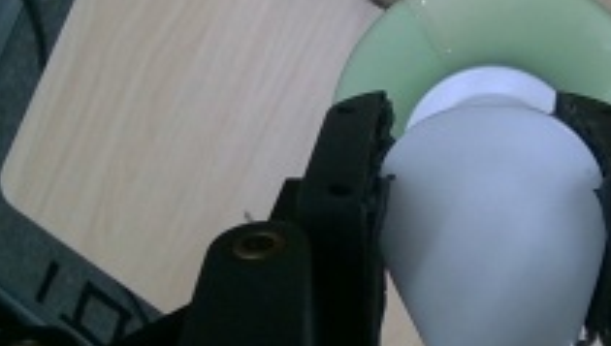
the point at column 71, row 324 depth value	1419 mm
the point at column 135, row 114 distance from lens	541 mm
camera-nearest of the point at column 164, row 271 and the point at column 359, row 312	the point at column 359, row 312
